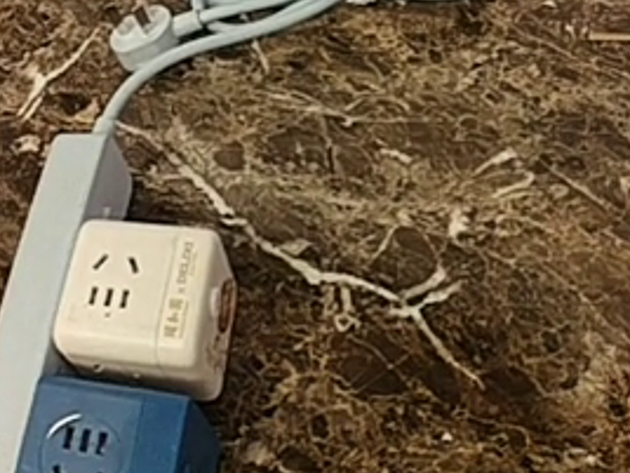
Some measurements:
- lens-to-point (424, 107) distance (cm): 40
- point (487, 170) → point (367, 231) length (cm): 7
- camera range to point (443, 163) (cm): 38
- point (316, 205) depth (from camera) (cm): 38
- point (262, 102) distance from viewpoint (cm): 41
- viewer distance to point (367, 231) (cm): 37
